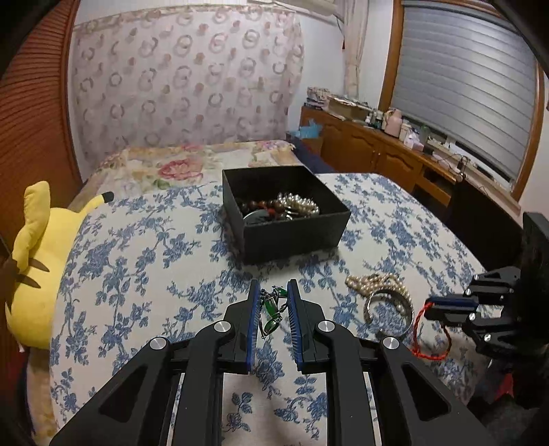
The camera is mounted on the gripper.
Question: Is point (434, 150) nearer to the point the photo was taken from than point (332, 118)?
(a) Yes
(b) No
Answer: a

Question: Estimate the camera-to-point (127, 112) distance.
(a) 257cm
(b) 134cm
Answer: b

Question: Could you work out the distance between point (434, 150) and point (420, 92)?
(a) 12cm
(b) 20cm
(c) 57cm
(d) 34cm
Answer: c

